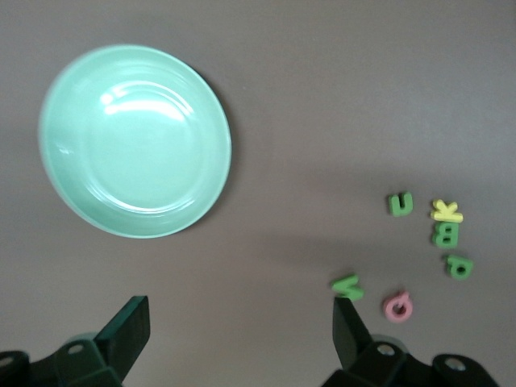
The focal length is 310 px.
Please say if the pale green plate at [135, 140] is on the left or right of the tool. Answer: left
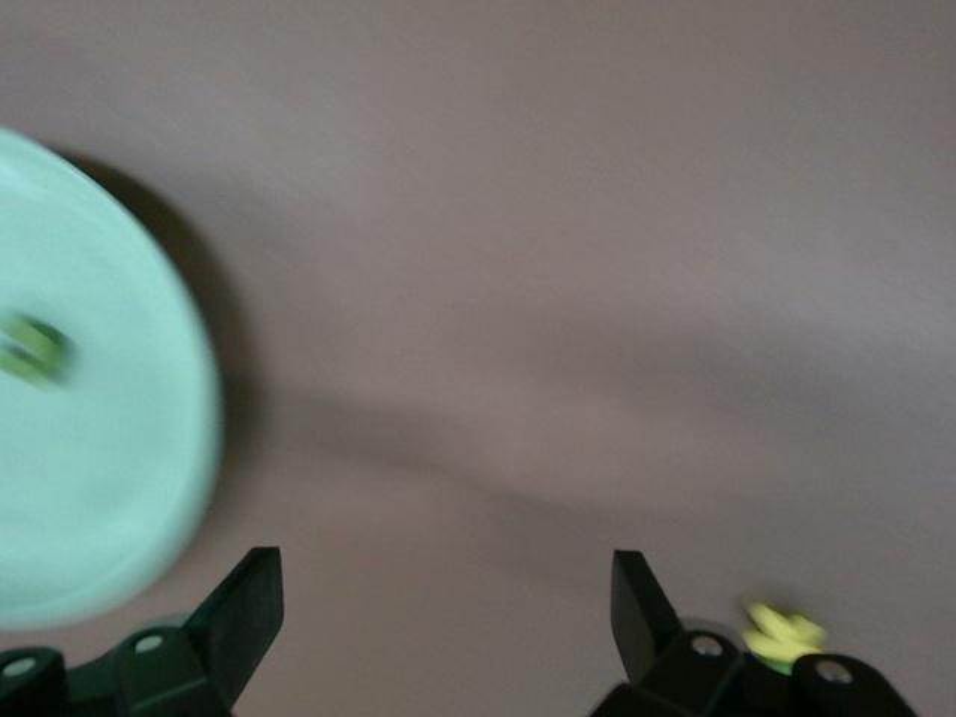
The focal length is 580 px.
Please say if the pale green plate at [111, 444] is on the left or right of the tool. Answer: left
